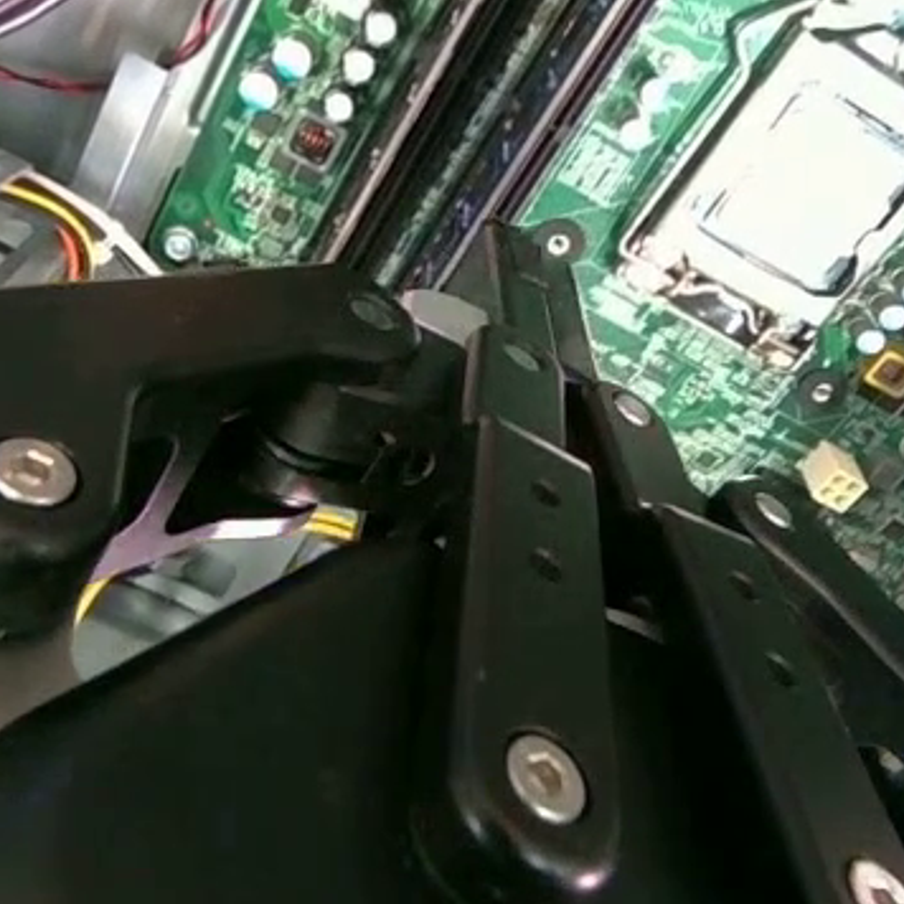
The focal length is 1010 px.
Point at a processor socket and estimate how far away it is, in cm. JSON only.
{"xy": [826, 158], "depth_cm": 20.8}
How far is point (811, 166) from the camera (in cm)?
20.8
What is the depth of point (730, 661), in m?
0.084
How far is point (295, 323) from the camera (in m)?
0.109
